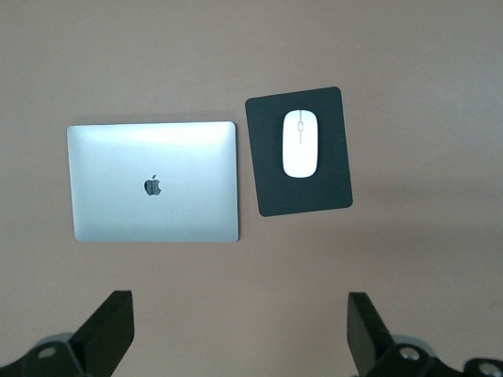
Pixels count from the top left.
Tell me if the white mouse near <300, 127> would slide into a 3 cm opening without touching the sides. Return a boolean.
false
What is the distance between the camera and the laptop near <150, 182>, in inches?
25.4 in
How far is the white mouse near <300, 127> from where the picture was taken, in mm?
609 mm
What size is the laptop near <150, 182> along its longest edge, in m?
0.304 m
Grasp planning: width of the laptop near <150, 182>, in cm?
20.9 cm
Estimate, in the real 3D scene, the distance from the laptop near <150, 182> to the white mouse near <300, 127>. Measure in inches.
11.1 in
